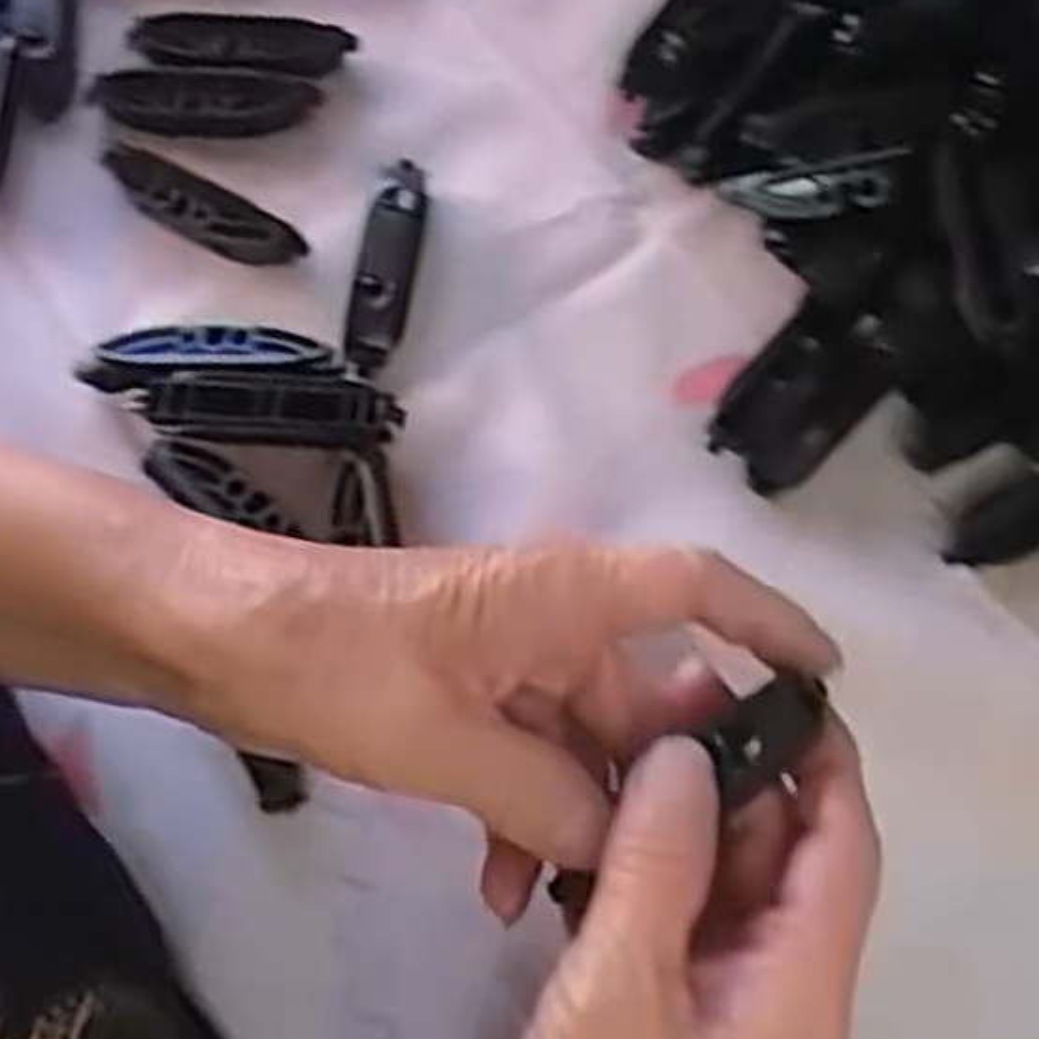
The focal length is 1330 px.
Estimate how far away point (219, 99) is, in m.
0.480
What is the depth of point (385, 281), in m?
0.451
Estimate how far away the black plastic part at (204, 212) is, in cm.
46.2
